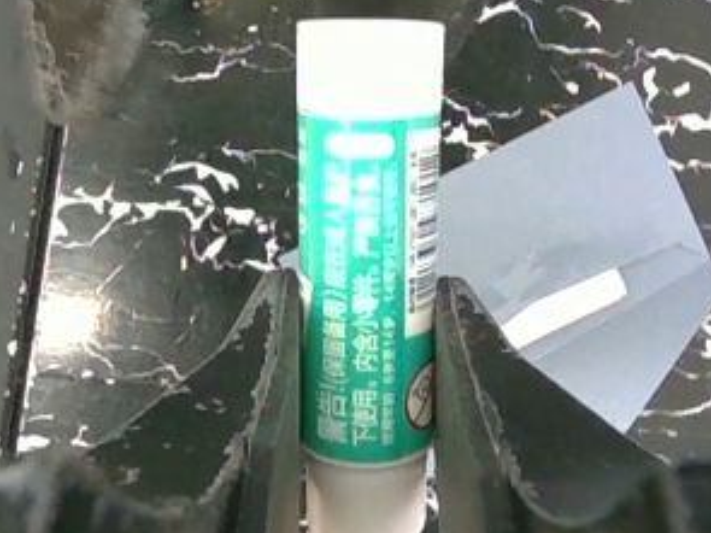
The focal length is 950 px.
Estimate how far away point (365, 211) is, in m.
0.122
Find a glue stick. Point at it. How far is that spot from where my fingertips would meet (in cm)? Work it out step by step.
Where the fingertips would meet: pixel (371, 292), depth ≈ 14.9 cm
Glue stick: pixel (369, 73), depth ≈ 12.0 cm
Forward = object depth - fingertip depth = 12.0 - 14.9 = -2.9 cm
Right of the fingertips ≈ 0.0 cm
Down from the fingertips ≈ -3.1 cm
Distance = √(forward² + right² + down²) = √((-2.9)² + 0.0² + (-3.1)²) = 4.2 cm
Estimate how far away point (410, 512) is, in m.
0.131
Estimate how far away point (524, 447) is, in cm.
8.2
